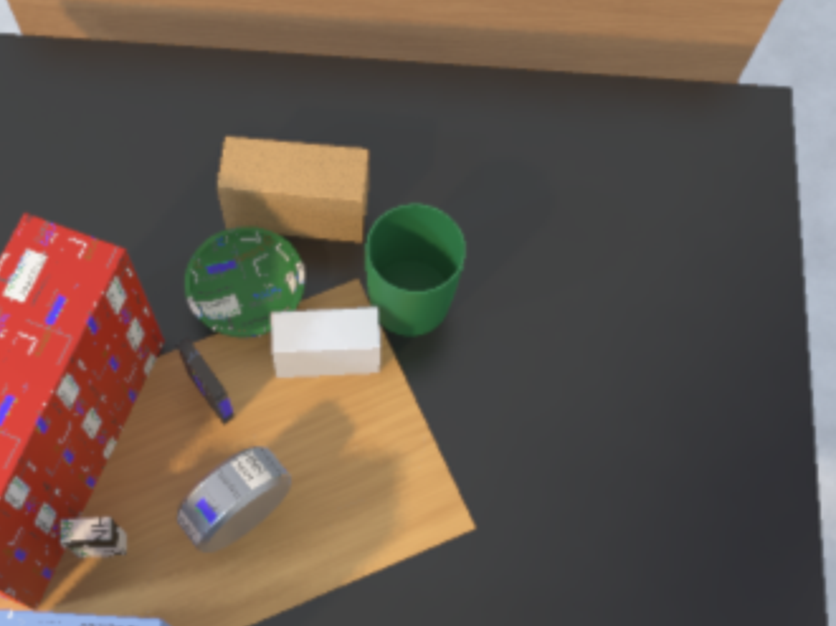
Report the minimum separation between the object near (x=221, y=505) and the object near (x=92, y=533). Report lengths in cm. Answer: 4.4
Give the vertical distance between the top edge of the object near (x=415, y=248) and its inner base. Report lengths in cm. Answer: 9.0
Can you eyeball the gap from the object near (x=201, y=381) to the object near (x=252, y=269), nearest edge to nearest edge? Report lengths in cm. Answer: 2.8
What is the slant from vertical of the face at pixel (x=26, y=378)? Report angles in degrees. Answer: 90
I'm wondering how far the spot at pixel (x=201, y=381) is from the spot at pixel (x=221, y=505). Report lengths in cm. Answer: 10.1
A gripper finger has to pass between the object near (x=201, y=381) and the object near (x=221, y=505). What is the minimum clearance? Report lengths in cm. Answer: 4.5
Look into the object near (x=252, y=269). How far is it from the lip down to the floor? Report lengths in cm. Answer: 2.0
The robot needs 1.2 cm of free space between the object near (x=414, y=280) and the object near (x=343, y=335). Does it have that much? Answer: No.
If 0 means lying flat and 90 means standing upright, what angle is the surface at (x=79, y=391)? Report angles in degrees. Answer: 90
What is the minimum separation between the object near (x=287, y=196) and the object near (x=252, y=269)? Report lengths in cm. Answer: 0.7
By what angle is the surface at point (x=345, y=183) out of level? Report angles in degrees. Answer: 0
